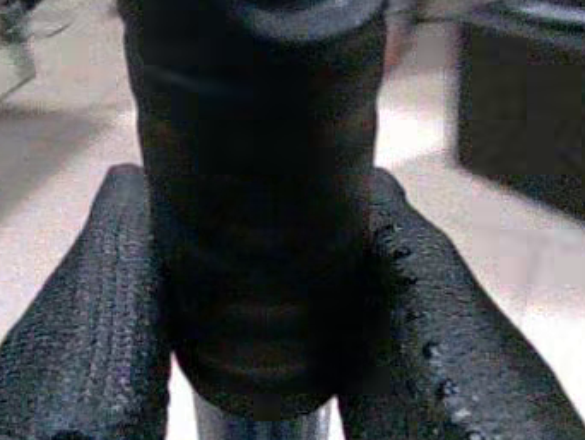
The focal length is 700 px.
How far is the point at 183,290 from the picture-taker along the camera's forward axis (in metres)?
0.075

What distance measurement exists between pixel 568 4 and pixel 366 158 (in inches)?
43.73

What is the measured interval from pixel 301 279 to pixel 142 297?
0.016 metres

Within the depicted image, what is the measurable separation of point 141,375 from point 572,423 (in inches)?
1.44

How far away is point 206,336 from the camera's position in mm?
78

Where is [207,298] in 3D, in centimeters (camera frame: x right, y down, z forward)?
(-0.9, 0.8, 7.3)

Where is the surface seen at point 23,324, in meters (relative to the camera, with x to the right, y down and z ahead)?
(-0.026, 0.010, 0.066)

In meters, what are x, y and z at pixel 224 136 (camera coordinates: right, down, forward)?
(-0.006, -0.007, 0.059)

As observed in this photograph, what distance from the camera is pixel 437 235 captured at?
0.265ft

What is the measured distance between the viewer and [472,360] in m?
0.065

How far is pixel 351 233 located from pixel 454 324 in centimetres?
1.2

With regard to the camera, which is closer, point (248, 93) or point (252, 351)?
point (248, 93)

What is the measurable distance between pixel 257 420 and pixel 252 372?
0.040 feet

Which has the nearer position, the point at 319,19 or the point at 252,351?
the point at 319,19

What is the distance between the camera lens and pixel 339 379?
85 millimetres

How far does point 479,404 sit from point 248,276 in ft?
0.076

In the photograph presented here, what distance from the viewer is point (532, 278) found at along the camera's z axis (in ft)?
3.522

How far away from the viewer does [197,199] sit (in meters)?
0.065

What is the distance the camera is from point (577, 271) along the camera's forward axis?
1.077 metres

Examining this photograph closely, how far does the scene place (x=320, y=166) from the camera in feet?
0.204
